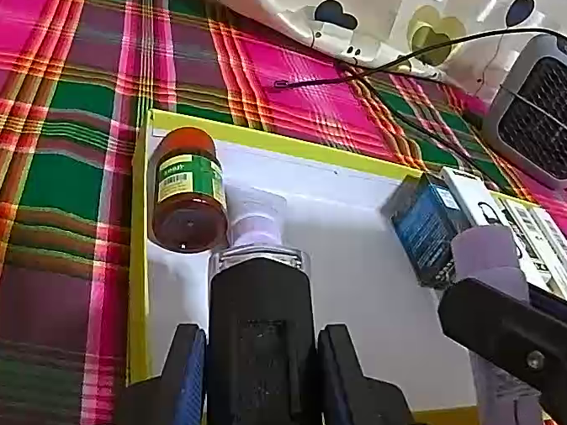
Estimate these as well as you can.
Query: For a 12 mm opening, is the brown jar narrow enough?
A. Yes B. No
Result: B.
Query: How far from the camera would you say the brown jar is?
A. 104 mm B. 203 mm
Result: B.
